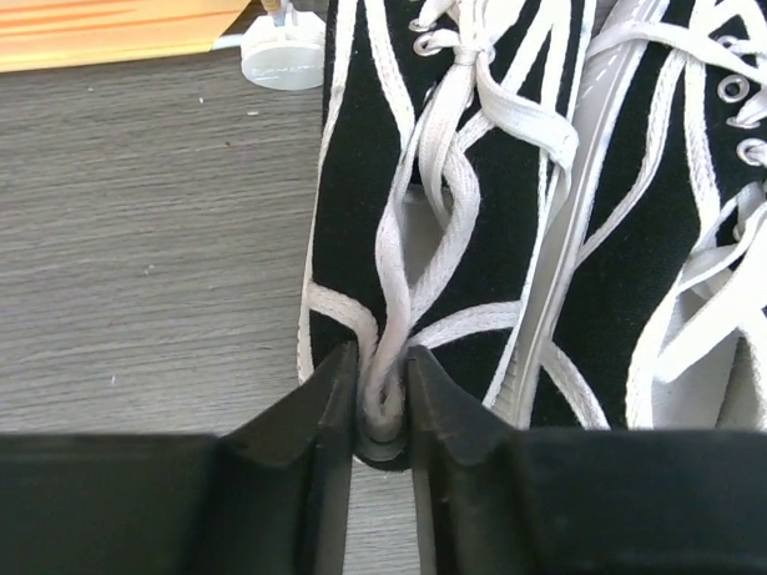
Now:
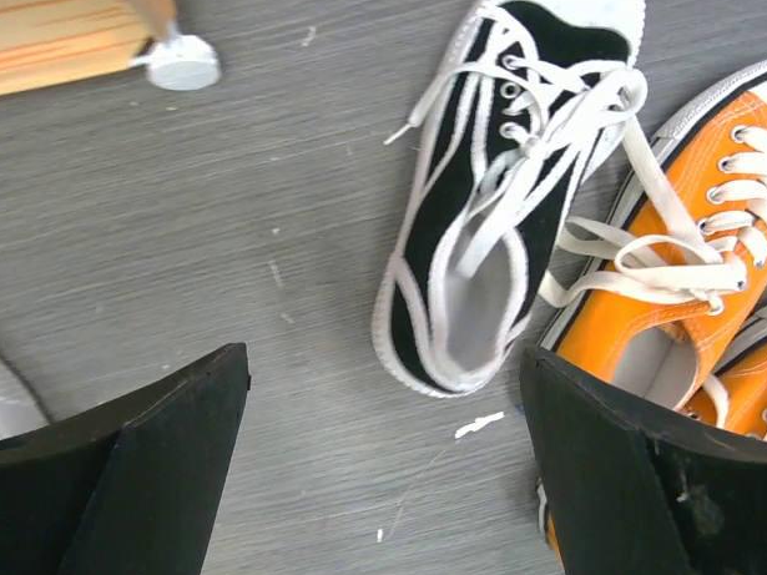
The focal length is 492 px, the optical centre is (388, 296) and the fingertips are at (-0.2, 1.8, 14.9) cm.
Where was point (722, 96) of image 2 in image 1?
out of view
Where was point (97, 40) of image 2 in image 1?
[176, 6]
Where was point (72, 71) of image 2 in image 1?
[133, 47]
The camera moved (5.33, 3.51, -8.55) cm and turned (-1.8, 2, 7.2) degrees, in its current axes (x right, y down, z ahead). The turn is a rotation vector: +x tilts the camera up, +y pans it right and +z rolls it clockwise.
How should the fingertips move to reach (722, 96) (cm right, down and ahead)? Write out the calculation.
In image 1: out of view, so can't triangulate
Depth: about 25.8 cm
Right of the camera: about 17.8 cm
Down from the camera: about -10.6 cm
From the fingertips = (right, down, depth) - fingertips = (17.8, -10.6, 25.8) - (-0.2, 1.8, 14.9) = (18.0, -12.4, 10.9) cm
Between the fingers? no
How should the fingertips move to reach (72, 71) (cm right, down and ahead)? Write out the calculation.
In image 1: (133, 47)
Lens distortion: too large to triangulate
Depth: about 26.5 cm
Right of the camera: about -17.3 cm
Down from the camera: about -12.3 cm
From the fingertips = (right, down, depth) - fingertips = (-17.3, -12.3, 26.5) - (-0.2, 1.8, 14.9) = (-17.1, -14.1, 11.6) cm
Between the fingers? no
